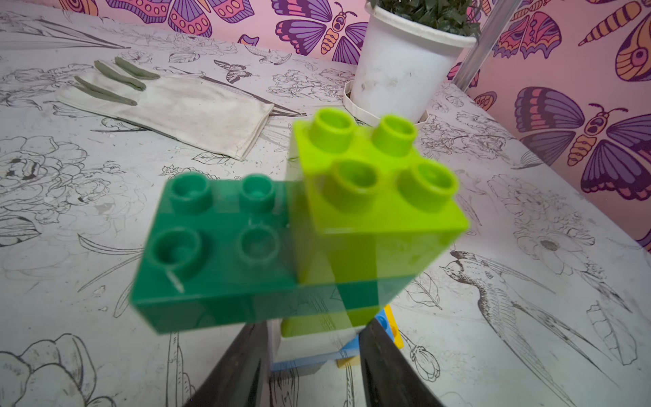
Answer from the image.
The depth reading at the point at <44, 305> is 14.6 centimeters.
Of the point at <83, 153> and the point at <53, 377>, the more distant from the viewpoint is the point at <83, 153>.
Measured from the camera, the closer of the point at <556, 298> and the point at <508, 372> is the point at <508, 372>.
